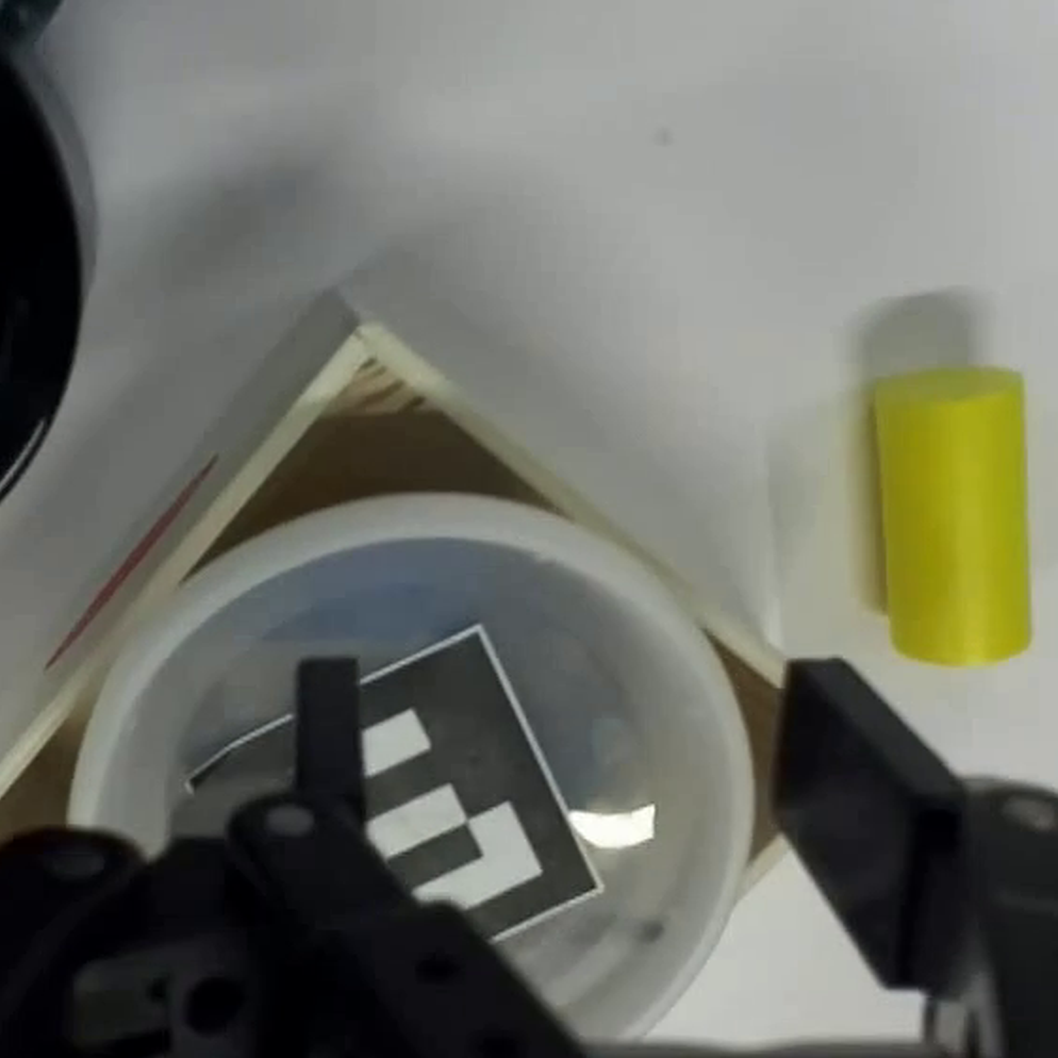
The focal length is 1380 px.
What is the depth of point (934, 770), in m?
0.135
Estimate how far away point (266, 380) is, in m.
0.280
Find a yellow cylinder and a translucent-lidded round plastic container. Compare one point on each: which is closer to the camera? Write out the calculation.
Yellow cylinder: at (947, 408), depth ≈ 28.9 cm
Translucent-lidded round plastic container: at (385, 574), depth ≈ 23.8 cm
Depths: 23.8 < 28.9
Closer to the camera: translucent-lidded round plastic container
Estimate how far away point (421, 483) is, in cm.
24.6
